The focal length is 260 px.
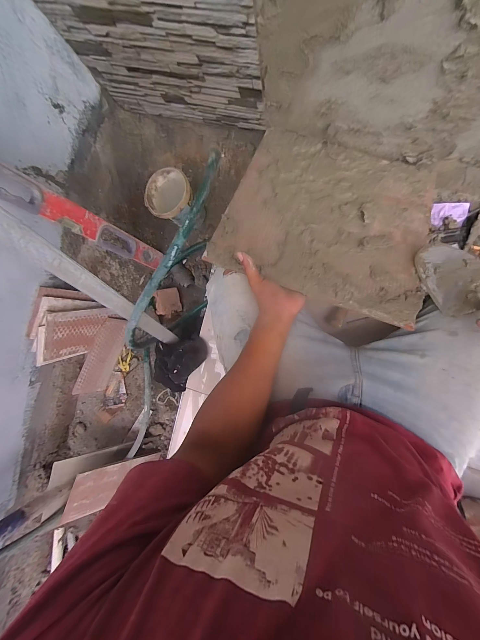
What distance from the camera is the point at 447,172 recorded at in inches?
22.80

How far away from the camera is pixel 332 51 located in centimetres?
39.7

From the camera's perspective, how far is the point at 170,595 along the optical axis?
16.1 cm

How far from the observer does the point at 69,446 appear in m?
0.869

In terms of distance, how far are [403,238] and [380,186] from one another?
0.133 metres

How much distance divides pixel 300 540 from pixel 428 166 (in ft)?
2.430

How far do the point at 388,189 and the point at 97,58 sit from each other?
0.672 meters

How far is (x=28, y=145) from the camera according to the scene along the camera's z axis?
0.503 metres

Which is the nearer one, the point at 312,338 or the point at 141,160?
the point at 312,338

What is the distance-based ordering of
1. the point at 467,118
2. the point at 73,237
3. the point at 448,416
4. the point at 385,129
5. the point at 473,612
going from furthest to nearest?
the point at 73,237
the point at 385,129
the point at 467,118
the point at 448,416
the point at 473,612

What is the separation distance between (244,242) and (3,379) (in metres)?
0.633

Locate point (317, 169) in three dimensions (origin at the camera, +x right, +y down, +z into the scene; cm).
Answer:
(17.0, -33.2, 56.5)

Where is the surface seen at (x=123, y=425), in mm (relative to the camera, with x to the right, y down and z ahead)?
(-384, 345, 841)

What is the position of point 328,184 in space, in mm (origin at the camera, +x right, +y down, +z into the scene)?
(187, -288, 545)

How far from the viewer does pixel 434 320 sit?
44.6cm

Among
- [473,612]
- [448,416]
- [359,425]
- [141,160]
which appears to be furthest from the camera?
[141,160]

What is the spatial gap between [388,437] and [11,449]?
0.875m

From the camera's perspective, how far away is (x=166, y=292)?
0.766 m

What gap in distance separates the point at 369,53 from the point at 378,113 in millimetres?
126

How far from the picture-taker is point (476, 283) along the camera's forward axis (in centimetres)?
41.7

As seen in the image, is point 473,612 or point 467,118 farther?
point 467,118

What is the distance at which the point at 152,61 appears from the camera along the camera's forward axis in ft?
1.650

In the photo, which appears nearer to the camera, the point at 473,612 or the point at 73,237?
the point at 473,612
